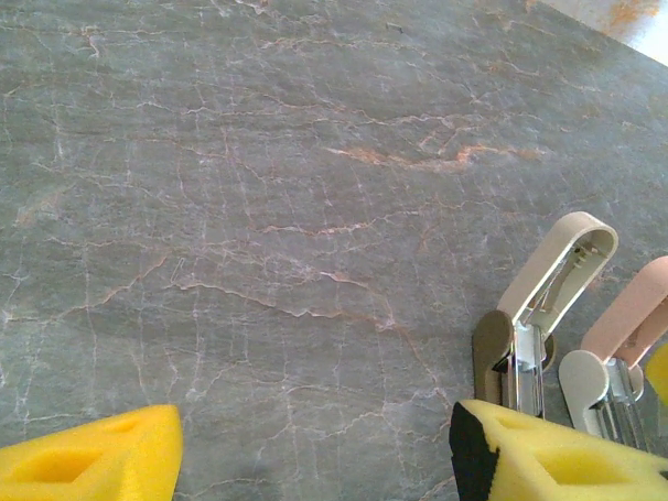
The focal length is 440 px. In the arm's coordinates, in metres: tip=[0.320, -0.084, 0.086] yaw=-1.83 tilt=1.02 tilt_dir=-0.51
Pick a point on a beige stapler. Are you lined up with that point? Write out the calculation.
Beige stapler: pixel (552, 275)
Where the gripper would land if it went straight down: (237, 459)
Gap right in the image ~ 0.126 m
Gap up in the image ~ 0.076 m
Image right, in the arm's axes = (cos(yaw), sin(yaw)) = (cos(-1.83), sin(-1.83)) = (-0.256, -0.967)
Image up, in the arm's axes = (-sin(yaw), cos(yaw)) = (0.967, -0.256)
Move = gap right * image right + gap up * image up = 0.126 * (-0.256, -0.967) + 0.076 * (0.967, -0.256) = (0.041, -0.141) m
New position = tip + move = (0.320, -0.084) + (0.041, -0.141) = (0.361, -0.225) m
Length of the move = sqrt(0.041**2 + (-0.141)**2) = 0.147 m
Lined up (within 0.02 m)? 0.147 >= 0.02, so no
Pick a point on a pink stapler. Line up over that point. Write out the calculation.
Pink stapler: pixel (635, 319)
Where the gripper would land if it went straight down: (237, 459)
Gap right in the image ~ 0.165 m
Gap up in the image ~ 0.059 m
Image right, in the arm's axes = (cos(yaw), sin(yaw)) = (cos(-1.83), sin(-1.83)) = (-0.256, -0.967)
Image up, in the arm's axes = (-sin(yaw), cos(yaw)) = (0.967, -0.256)
Move = gap right * image right + gap up * image up = 0.165 * (-0.256, -0.967) + 0.059 * (0.967, -0.256) = (0.015, -0.175) m
New position = tip + move = (0.320, -0.084) + (0.015, -0.175) = (0.335, -0.259) m
Length of the move = sqrt(0.015**2 + (-0.175)**2) = 0.176 m
Lined up already (within 0.02 m)? 0.176 >= 0.02, so no
